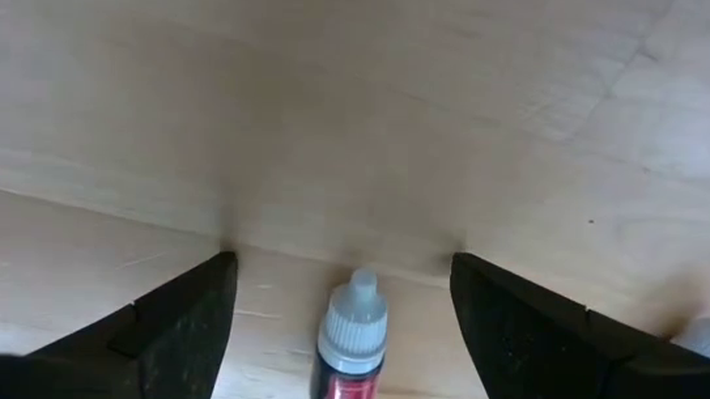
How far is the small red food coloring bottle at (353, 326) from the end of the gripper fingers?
0.014 m

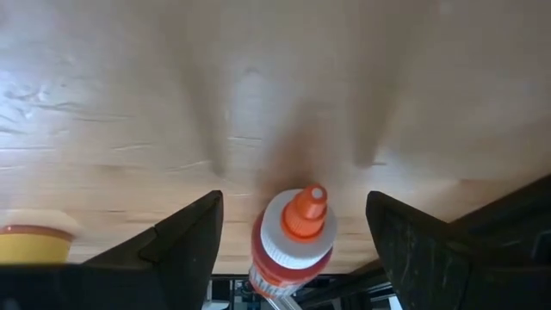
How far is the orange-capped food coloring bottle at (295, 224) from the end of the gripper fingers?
0.016 m

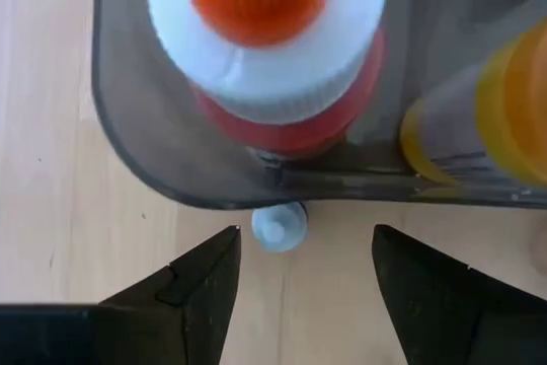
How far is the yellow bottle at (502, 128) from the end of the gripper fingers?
0.064 m

